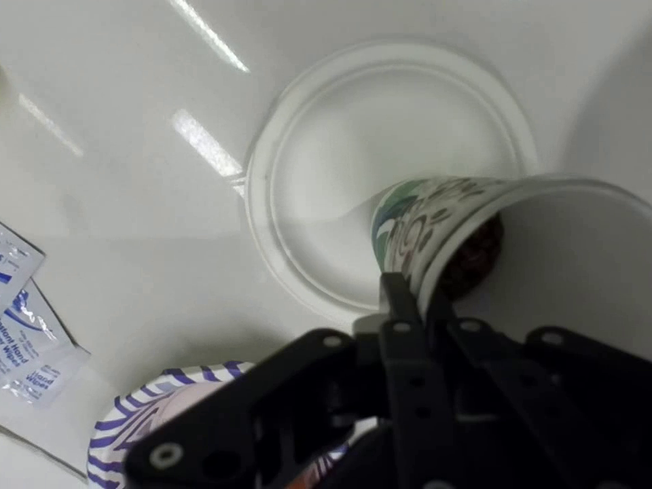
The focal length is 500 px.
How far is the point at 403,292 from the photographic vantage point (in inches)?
5.98

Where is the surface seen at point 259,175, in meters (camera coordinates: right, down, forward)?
(-0.035, -0.037, 0.267)

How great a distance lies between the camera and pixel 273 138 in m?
0.260

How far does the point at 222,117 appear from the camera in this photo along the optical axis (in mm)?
260

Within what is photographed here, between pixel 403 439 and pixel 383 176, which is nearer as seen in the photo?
pixel 403 439

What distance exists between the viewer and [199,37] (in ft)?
0.822

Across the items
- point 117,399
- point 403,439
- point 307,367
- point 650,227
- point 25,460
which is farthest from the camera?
point 25,460

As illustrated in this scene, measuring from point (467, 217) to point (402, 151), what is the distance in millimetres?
121

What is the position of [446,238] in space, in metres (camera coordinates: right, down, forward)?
(0.036, -0.002, 0.151)

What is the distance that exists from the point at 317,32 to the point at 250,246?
0.117 meters

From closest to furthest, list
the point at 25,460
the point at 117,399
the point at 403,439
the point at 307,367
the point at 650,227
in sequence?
1. the point at 403,439
2. the point at 307,367
3. the point at 650,227
4. the point at 117,399
5. the point at 25,460

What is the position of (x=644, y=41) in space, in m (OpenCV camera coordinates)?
(0.159, -0.101, 0.252)

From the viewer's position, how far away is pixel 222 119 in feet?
0.855

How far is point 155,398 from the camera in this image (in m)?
0.266

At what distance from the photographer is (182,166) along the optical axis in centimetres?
26.7

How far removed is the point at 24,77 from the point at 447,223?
0.230 metres

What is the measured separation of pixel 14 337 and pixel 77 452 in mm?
84

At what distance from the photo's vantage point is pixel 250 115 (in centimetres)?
26.0

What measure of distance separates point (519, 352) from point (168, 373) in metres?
0.196

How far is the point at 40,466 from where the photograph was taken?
0.314 metres

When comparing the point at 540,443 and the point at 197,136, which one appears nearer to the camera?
the point at 540,443

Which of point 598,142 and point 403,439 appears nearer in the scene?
point 403,439

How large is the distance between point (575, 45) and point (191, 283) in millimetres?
238
